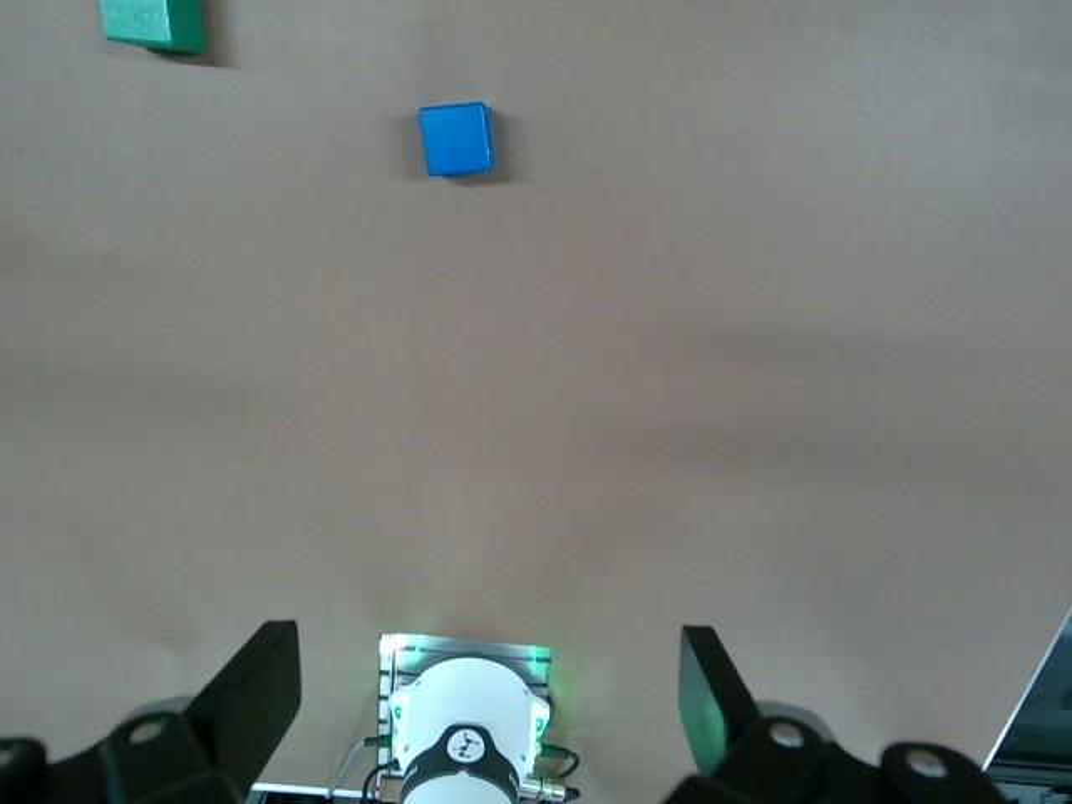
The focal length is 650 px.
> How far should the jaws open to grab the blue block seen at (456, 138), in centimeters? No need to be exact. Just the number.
6
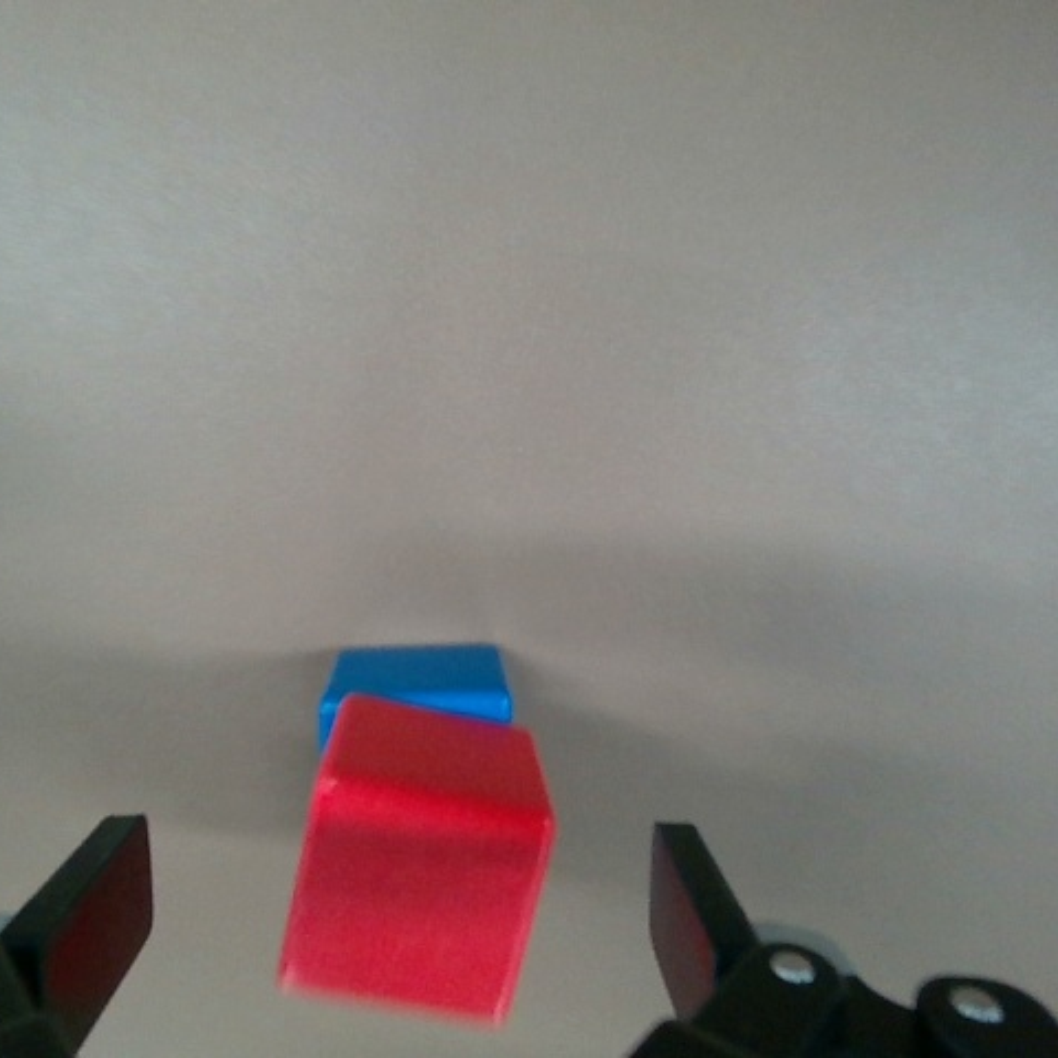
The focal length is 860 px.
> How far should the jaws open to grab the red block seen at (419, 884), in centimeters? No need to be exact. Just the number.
5
